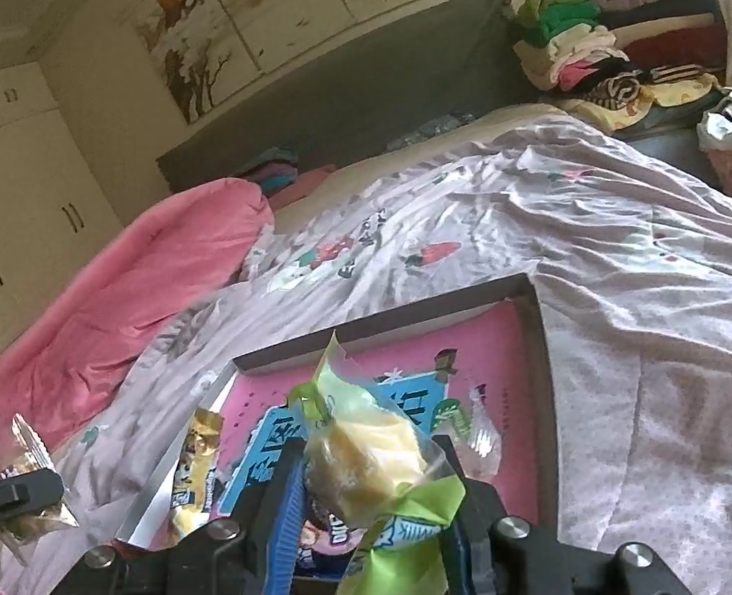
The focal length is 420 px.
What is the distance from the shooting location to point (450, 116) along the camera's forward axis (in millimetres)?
1754

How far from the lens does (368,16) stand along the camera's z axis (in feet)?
6.121

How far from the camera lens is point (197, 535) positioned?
71 mm

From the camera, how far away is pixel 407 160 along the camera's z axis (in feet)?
4.431

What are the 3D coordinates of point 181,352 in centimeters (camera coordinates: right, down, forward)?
(-29.0, 8.2, 61.4)

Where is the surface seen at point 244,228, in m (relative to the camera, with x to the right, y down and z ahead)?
(-0.309, -0.179, 1.035)

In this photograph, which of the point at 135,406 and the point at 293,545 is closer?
the point at 293,545

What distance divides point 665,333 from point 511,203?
0.367m

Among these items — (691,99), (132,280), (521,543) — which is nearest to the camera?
(521,543)

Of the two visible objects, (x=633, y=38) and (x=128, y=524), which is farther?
(x=633, y=38)

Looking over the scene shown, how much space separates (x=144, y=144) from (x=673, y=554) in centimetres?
305.1

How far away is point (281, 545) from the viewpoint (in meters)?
0.076

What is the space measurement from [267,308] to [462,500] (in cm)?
51.8

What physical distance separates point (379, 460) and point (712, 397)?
0.183 meters

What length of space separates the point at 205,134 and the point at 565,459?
2.563 m

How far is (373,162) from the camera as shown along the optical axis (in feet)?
5.593

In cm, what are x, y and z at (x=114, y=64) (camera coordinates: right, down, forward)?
(-172.0, -165.9, 220.1)

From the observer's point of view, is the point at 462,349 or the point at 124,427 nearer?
the point at 462,349

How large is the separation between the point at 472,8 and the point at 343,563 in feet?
7.073

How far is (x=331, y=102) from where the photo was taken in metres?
2.001

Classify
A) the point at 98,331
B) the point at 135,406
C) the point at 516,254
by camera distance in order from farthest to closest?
the point at 98,331
the point at 135,406
the point at 516,254

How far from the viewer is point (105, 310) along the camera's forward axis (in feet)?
2.451

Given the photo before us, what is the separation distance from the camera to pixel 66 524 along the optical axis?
14.7 centimetres
